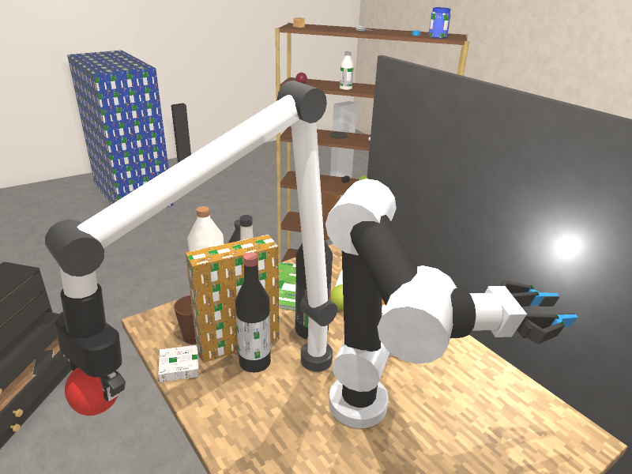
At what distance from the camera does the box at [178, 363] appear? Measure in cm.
~115.3 cm.
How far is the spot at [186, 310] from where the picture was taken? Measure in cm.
~126.1 cm.
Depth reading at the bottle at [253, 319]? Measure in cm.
~109.1 cm.
